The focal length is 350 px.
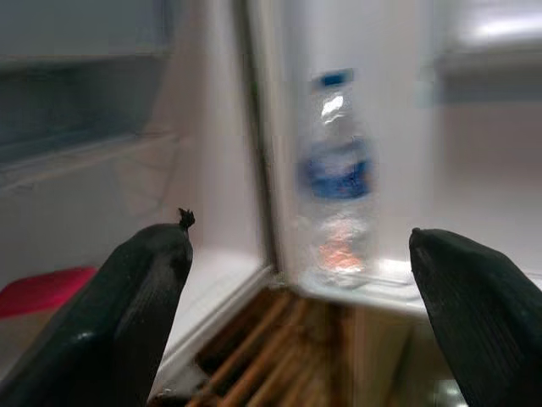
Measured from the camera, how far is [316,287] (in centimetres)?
35.3

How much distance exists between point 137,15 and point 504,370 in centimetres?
39.4

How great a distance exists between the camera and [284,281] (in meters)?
0.424

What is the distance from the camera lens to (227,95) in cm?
38.0

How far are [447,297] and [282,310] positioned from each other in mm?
364

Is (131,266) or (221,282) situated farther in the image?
(221,282)

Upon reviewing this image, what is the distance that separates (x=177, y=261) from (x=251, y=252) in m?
0.364

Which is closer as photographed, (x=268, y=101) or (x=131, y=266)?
(x=131, y=266)

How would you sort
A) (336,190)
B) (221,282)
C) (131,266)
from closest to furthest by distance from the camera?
(131,266) < (336,190) < (221,282)

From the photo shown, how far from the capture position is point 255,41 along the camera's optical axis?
0.348m

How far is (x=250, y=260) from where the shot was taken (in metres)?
0.448

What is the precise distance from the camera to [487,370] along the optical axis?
66 millimetres

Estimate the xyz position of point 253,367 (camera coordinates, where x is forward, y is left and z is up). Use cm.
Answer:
(36.9, 2.1, -17.7)

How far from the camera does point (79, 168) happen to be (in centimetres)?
37.6

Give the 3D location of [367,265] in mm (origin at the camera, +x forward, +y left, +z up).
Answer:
(333, -91, -61)

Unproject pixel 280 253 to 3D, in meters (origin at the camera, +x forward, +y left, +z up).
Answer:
(0.413, -0.009, -0.060)

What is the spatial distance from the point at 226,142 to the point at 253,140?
38 mm

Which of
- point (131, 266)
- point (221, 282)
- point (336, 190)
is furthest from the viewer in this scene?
point (221, 282)

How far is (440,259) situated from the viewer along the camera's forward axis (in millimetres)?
85

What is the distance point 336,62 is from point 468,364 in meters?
0.293

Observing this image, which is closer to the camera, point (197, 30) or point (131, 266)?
point (131, 266)

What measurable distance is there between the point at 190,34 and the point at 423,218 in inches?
12.05

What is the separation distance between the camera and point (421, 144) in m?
0.293
